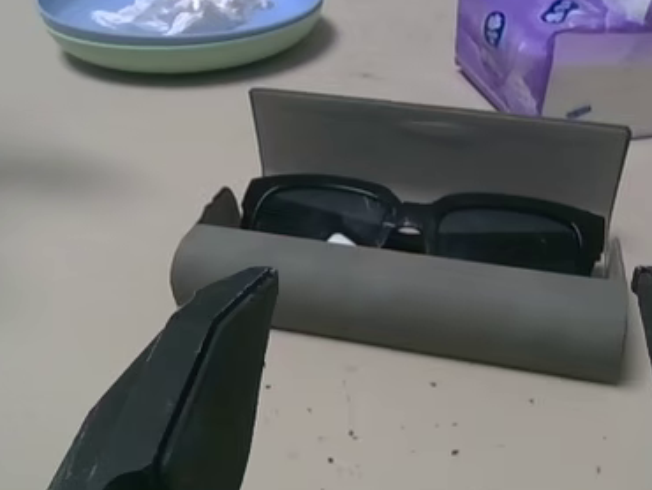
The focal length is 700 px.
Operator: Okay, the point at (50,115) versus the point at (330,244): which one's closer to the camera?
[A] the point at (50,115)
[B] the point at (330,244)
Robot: B
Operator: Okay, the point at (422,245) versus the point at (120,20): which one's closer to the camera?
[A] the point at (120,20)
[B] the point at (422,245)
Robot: B
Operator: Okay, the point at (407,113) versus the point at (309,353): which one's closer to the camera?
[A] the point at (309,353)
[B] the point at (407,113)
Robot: A
